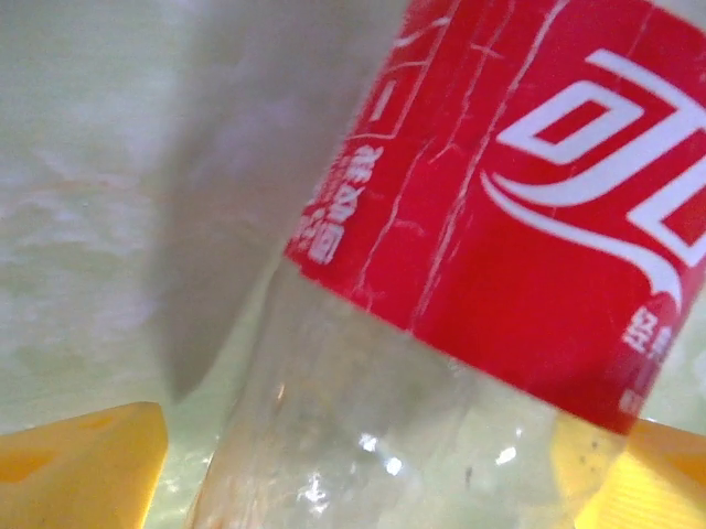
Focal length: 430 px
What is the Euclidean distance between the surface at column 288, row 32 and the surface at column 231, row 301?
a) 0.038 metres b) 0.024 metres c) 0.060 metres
c
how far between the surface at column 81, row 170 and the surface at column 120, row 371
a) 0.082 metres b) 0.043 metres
b
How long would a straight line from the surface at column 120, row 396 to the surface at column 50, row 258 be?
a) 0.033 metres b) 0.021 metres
a
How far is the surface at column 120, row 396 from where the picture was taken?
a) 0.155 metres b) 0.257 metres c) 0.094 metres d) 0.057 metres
c
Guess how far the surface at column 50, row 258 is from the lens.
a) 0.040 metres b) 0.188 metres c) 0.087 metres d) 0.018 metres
c
